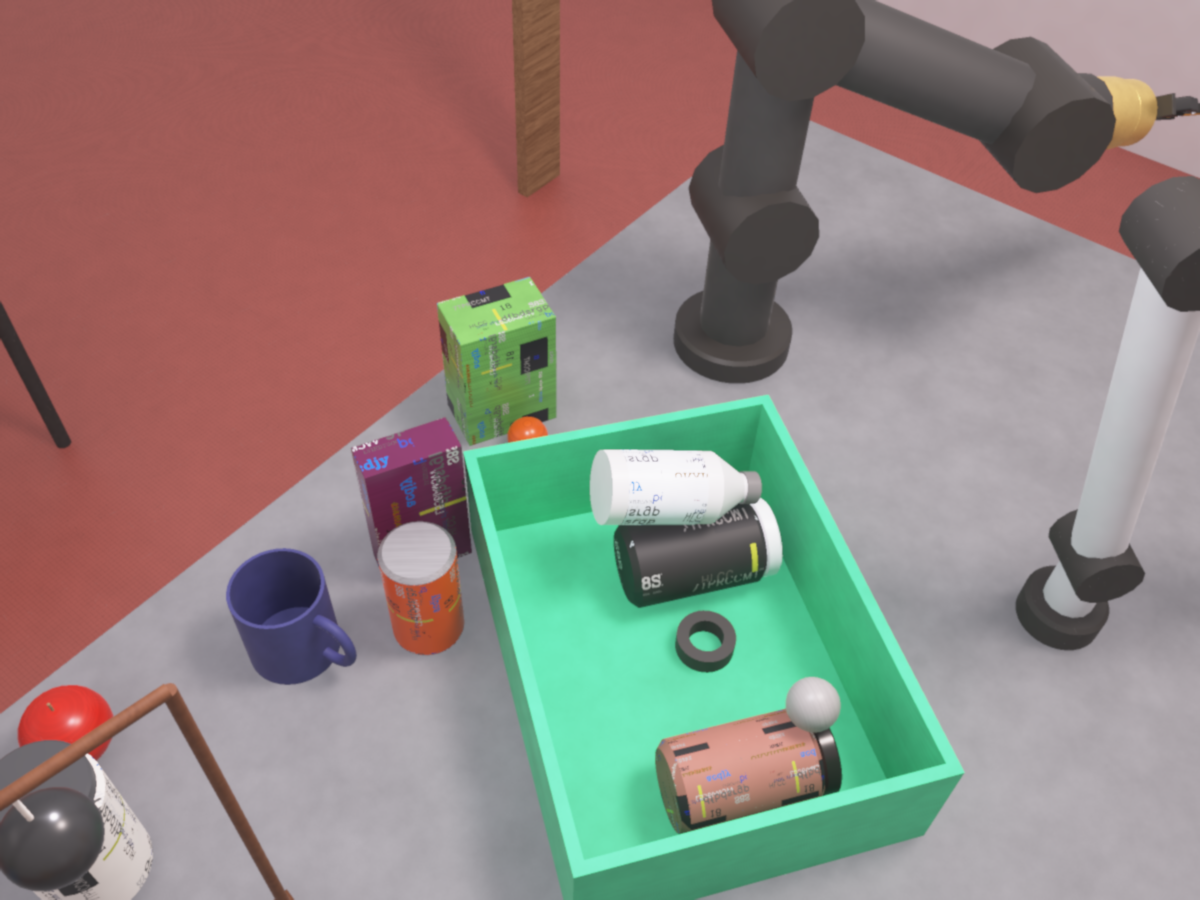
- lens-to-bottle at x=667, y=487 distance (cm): 94.6
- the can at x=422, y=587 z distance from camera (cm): 91.5
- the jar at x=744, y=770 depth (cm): 85.4
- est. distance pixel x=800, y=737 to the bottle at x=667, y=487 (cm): 23.3
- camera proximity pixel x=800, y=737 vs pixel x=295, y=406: pixel x=800, y=737
